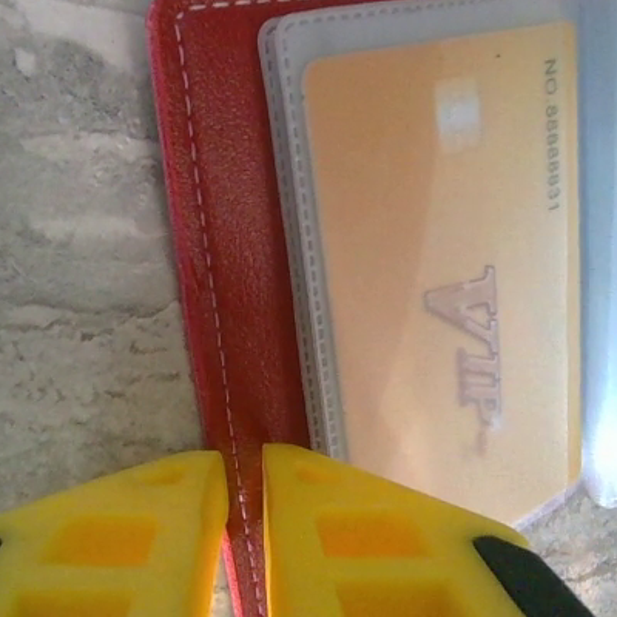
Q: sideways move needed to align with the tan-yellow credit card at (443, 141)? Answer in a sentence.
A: Compared with the fingertips, the tan-yellow credit card sits off to the side by 3.0 centimeters to the right.
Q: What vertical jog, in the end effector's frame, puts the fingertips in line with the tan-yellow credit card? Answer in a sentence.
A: In the gripper frame, the vertical correction needed to align with the tan-yellow credit card is 4.8 centimeters up.
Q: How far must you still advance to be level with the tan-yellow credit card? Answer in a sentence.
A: The forward distance from the fingertips along the approach axis to the tan-yellow credit card is 1.7 centimeters.
